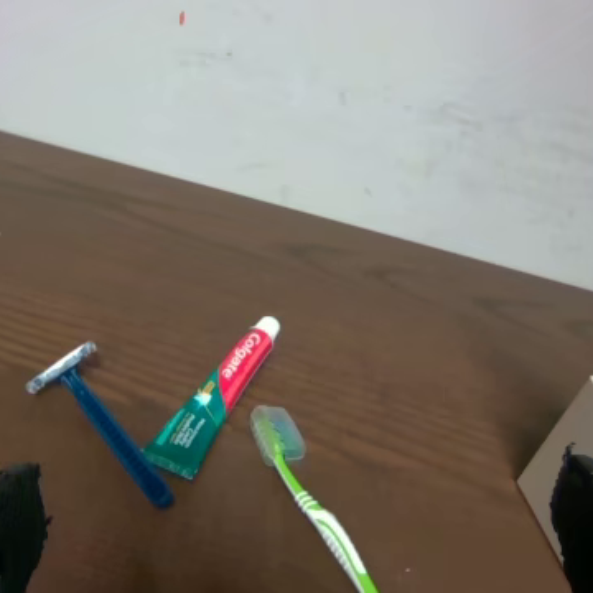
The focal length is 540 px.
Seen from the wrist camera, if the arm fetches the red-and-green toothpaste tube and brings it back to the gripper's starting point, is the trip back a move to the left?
No.

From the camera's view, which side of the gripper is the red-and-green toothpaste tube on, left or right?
Left.

